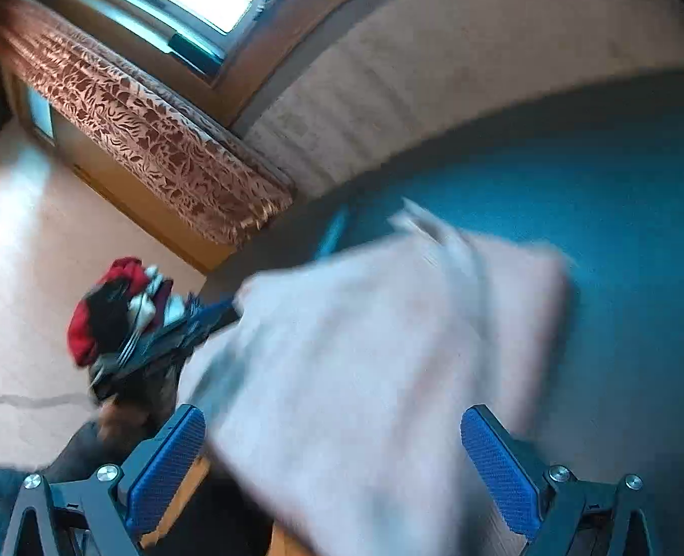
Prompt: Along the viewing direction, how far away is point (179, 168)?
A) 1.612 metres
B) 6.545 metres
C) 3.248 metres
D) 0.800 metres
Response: D

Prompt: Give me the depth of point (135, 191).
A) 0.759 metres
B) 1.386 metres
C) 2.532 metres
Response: B

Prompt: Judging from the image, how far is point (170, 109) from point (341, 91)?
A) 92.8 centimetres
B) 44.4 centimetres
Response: B

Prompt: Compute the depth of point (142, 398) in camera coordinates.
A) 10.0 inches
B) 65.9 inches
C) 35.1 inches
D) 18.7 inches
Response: A

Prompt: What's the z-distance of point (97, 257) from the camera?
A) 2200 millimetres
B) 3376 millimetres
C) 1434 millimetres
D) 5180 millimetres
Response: C

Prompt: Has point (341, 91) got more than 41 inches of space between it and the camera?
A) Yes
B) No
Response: B

